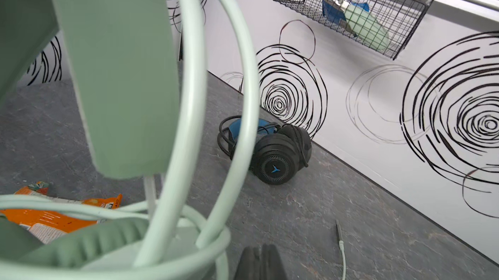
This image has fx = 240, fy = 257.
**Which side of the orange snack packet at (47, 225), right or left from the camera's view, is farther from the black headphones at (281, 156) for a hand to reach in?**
left

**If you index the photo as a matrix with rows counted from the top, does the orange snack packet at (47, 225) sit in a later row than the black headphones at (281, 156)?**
yes

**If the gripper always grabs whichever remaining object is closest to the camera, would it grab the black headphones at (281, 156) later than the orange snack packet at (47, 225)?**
yes

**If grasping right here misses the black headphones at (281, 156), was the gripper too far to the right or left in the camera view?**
left

